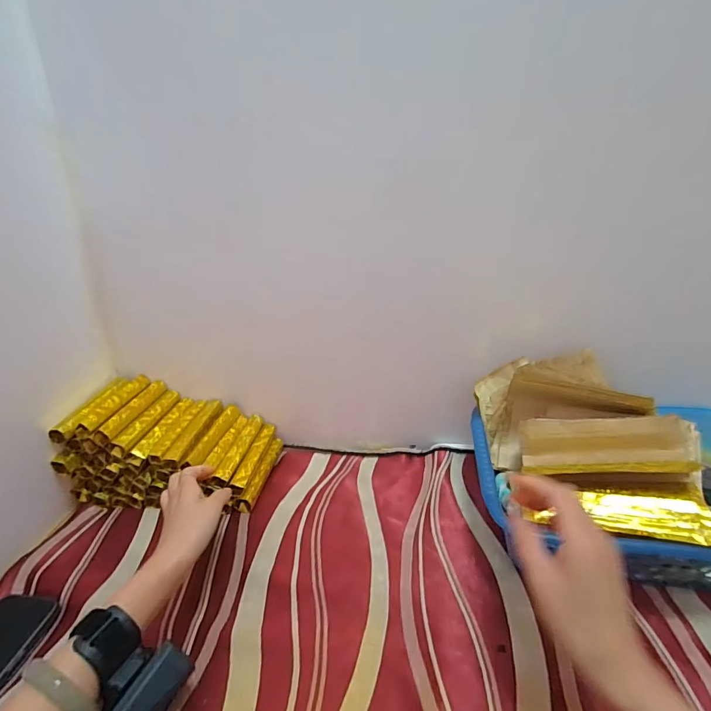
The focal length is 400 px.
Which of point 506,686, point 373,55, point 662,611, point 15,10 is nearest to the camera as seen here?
point 506,686

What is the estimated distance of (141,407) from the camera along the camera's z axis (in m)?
0.567

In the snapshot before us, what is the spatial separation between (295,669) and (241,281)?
2.701 ft

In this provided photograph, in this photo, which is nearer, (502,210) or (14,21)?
(14,21)

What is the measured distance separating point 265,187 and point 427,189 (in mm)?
422

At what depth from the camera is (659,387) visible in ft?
2.434

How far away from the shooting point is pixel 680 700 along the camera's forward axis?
0.236 m

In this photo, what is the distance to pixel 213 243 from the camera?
95.0cm

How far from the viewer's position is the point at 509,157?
95.9 cm

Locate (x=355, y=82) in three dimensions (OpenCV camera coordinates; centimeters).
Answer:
(-0.1, -66.1, 97.0)

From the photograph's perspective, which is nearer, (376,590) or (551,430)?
(376,590)

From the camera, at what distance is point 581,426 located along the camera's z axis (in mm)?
445

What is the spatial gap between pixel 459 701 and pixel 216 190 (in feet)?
3.287

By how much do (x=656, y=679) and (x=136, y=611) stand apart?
37.2 cm

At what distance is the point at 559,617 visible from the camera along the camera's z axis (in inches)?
10.36

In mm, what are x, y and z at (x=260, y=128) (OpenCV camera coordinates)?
(-225, -541, 954)

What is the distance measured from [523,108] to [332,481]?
919 millimetres

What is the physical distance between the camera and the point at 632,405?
17.84 inches

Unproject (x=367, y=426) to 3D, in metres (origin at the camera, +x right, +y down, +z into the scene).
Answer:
(0.020, 0.119, 0.671)

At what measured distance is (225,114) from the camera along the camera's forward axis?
0.901 metres

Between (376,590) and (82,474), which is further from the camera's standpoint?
(82,474)

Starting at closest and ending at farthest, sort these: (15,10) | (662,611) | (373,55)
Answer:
(662,611), (15,10), (373,55)

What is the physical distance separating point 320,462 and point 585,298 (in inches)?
26.19
